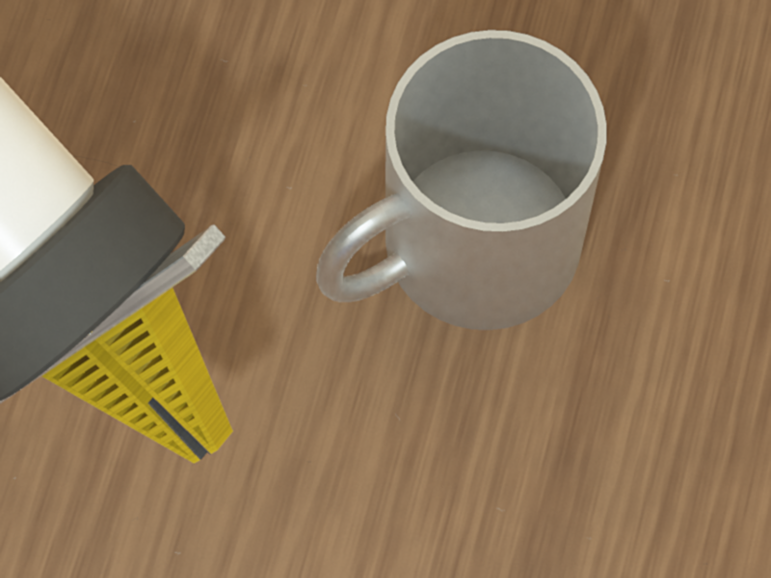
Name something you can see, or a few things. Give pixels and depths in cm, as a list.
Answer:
- mug [482, 164]: 89.2 cm

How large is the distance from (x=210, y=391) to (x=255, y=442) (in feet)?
0.466

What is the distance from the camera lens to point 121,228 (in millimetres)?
683

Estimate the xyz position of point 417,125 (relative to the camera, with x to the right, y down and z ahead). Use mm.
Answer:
(12, -62, 843)

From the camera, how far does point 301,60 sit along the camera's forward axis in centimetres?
91.3

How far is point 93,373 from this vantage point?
0.722 m

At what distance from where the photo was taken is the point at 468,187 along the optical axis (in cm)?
88.9

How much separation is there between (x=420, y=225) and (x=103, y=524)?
6.72 inches

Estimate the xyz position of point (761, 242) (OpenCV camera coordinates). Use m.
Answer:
(0.150, -0.019, 0.885)

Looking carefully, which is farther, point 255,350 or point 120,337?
point 255,350

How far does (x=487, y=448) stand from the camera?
2.805ft

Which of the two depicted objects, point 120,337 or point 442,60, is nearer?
point 120,337

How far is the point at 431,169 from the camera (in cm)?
89.2

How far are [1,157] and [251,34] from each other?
9.96 inches

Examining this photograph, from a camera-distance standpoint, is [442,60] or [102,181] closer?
[102,181]

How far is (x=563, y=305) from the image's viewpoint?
876 millimetres

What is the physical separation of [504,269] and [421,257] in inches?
1.34

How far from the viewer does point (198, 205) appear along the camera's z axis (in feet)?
2.921
